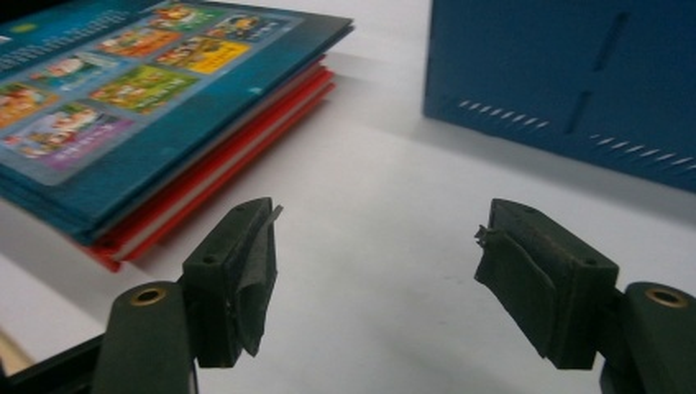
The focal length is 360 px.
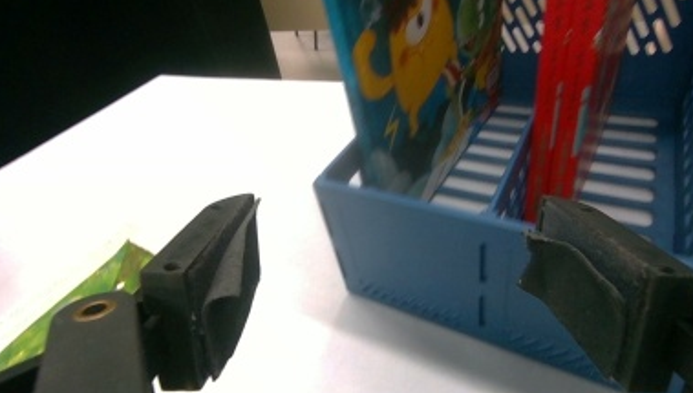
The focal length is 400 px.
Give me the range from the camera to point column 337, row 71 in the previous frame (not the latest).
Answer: About 293 mm from the camera.
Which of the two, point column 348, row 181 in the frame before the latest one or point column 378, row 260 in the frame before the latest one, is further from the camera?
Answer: Point column 348, row 181 in the frame before the latest one is further.
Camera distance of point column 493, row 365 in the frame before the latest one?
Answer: About 135 mm from the camera.
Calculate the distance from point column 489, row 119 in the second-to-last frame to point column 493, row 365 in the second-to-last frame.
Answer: Straight line: 137 mm.
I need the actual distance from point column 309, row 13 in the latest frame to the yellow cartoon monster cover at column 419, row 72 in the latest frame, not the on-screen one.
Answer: The distance is about 1648 mm.
